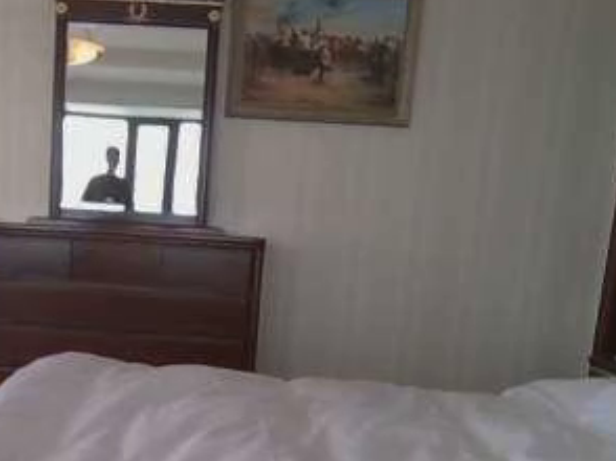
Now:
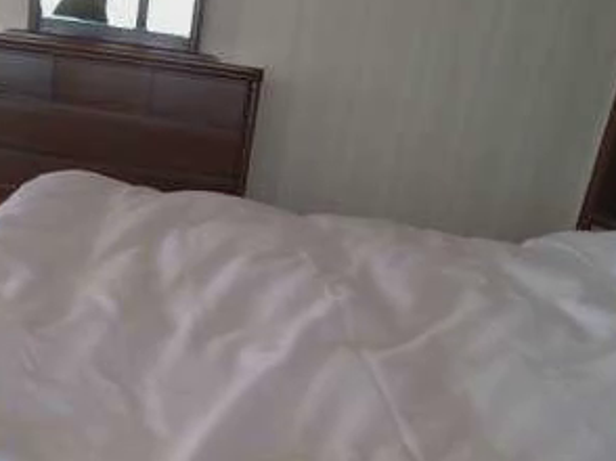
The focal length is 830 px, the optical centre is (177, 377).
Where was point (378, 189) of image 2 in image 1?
[389, 340]
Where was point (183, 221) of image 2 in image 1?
[158, 398]
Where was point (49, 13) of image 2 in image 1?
[72, 199]
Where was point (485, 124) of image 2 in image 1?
[486, 273]
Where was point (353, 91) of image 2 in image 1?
[355, 250]
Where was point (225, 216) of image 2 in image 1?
[199, 391]
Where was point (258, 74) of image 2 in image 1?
[261, 243]
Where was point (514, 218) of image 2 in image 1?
[527, 359]
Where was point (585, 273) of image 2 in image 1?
[546, 424]
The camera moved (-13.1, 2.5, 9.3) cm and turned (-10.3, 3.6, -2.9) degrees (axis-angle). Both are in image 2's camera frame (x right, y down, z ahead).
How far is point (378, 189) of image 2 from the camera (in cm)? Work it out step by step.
Same point in image 1: (389, 340)
Lens distortion: small
Corrected for the turn = (389, 340) rotated by (10.3, -3.6, 2.9) degrees = (344, 199)
Parallax in x = 344 - 378 = -34 px
Pixels from centre = 344 - 177 = 167 px
Depth = (focal length × move right - pixels from centre × move ahead) / parallax = (830 × (-13.1) - 167 × 9.3) / (-34) = (-10873 - 1553.1) / (-34) = -12426.1 / (-34) = 365.5 cm
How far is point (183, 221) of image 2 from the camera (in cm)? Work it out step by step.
Same point in image 1: (158, 398)
Lens distortion: small
Corrected for the turn = (158, 398) rotated by (10.3, -3.6, 2.9) degrees = (108, 245)
Parallax in x = 108 - 183 = -75 px
Pixels from centre = 108 - 177 = -69 px
Depth = (focal length × move right - pixels from centre × move ahead) / parallax = (830 × (-13.1) - (-69) × 9.3) / (-75) = (-10873 - (-641.7)) / (-75) = -10231.3 / (-75) = 136.4 cm
